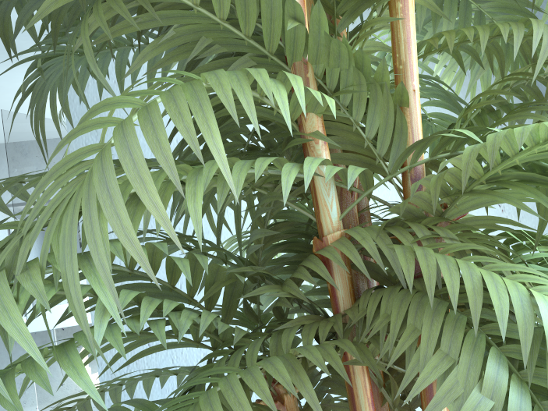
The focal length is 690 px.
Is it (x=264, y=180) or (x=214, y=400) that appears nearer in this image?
(x=214, y=400)

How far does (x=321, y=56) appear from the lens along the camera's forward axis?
632mm

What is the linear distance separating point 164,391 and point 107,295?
1.24m

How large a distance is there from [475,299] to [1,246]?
0.34m

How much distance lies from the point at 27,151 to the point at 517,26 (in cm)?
132

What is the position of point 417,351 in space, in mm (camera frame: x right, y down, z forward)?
(105, 107, 497)

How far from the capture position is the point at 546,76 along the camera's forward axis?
782 mm

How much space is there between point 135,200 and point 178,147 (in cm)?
34

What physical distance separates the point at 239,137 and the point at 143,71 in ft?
2.96

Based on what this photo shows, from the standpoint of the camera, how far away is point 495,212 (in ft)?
6.09

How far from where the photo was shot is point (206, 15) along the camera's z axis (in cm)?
61

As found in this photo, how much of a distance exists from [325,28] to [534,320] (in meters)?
0.30

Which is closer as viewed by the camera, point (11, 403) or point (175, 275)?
point (11, 403)

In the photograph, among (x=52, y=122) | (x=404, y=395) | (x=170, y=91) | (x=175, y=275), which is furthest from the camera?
(x=52, y=122)

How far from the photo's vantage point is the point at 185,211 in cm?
53

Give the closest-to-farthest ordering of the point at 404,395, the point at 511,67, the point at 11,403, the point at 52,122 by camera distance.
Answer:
the point at 11,403 < the point at 404,395 < the point at 511,67 < the point at 52,122

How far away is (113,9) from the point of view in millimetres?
603

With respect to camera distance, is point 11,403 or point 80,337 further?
point 80,337

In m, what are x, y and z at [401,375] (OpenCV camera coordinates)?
(0.13, 0.17, 0.68)

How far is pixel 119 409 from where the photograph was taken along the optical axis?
632mm

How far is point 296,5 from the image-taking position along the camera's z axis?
1.86ft

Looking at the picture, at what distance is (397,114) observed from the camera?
2.07 ft

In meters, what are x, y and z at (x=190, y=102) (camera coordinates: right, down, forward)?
(-0.06, -0.07, 0.50)
